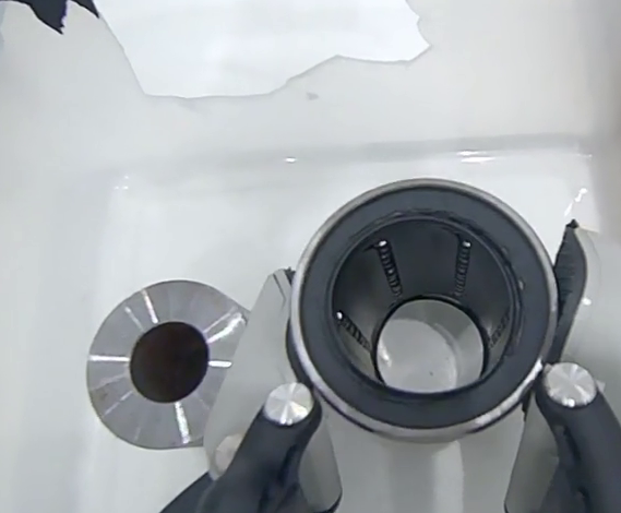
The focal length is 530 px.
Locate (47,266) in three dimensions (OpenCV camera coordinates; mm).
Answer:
(-86, 4, 198)

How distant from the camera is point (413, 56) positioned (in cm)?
14.3

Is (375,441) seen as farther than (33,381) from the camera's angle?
No

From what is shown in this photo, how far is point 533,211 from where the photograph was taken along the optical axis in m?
0.17

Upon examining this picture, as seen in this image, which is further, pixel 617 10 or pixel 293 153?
pixel 293 153

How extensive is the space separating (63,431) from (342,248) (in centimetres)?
12.2

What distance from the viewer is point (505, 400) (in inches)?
3.56

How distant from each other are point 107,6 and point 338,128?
0.07 m

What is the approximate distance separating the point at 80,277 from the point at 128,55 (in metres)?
0.08

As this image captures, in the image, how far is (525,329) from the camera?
94 millimetres

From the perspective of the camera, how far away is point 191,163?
0.20 metres

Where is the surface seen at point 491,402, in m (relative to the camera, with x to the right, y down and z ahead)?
(0.032, 0.027, 0.091)

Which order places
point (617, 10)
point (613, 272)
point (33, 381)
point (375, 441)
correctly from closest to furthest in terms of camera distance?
point (613, 272) < point (617, 10) < point (375, 441) < point (33, 381)

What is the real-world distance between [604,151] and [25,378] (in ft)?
0.67

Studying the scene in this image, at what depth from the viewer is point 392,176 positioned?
0.18 m

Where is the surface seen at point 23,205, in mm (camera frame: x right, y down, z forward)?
(-96, -17, 205)

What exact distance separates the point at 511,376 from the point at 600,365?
0.68 inches

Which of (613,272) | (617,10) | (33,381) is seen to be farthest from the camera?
(33,381)

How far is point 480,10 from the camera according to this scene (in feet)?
0.41

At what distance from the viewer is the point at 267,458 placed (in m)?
0.08

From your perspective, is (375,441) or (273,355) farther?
(375,441)

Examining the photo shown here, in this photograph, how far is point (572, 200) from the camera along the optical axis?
16.6 cm

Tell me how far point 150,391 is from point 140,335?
0.01m
